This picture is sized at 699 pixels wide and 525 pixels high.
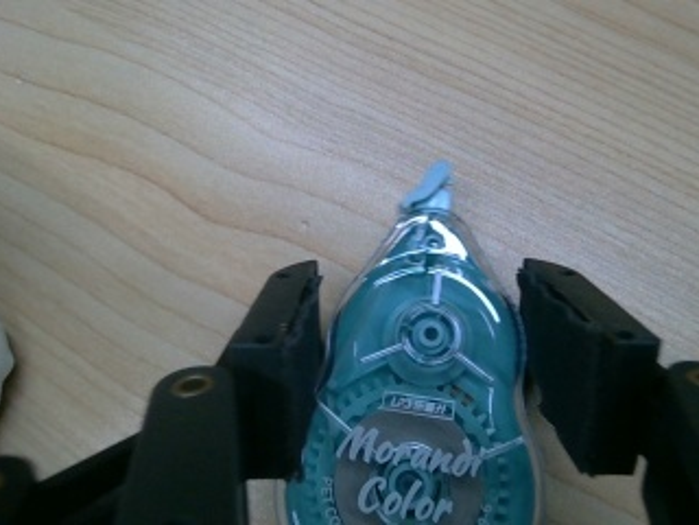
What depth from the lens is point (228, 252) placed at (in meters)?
0.12

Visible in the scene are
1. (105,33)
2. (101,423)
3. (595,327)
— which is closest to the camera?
(595,327)

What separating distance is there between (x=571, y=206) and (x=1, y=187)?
146 millimetres

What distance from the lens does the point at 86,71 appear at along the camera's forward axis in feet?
0.45

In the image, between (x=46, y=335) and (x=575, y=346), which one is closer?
(x=575, y=346)

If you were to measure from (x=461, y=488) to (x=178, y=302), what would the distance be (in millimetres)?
76

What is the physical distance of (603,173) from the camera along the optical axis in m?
0.12

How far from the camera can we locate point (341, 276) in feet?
0.38

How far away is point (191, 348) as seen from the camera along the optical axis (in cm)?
11.2

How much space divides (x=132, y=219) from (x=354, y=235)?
5.6 centimetres

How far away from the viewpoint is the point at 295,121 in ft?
0.42

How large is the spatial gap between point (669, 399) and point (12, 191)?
0.15 meters

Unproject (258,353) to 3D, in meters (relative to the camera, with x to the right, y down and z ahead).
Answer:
(-0.013, 0.013, 0.069)

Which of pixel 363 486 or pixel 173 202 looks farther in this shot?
pixel 173 202

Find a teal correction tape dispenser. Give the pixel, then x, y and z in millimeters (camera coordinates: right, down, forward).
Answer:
[420,372], at (12, 19, 79)

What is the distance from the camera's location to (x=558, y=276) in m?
0.09

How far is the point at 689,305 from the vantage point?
0.11 m

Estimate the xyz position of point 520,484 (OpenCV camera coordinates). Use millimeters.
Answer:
(28, 36, 74)
